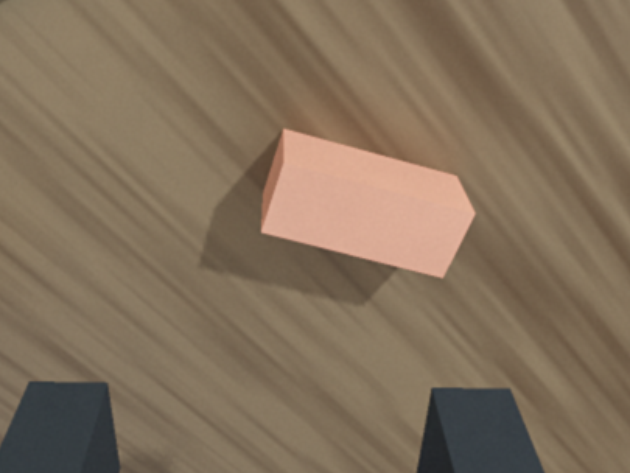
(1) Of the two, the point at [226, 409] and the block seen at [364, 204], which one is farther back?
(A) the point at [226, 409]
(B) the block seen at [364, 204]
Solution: A
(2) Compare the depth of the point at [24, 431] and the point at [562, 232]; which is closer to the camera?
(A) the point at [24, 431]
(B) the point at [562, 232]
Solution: A
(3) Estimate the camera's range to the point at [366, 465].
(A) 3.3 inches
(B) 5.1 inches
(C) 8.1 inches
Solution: C
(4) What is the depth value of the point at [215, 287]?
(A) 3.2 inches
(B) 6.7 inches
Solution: B
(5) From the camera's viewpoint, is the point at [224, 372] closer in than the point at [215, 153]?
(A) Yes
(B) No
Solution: B
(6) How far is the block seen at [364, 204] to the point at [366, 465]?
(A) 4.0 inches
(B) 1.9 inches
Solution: A
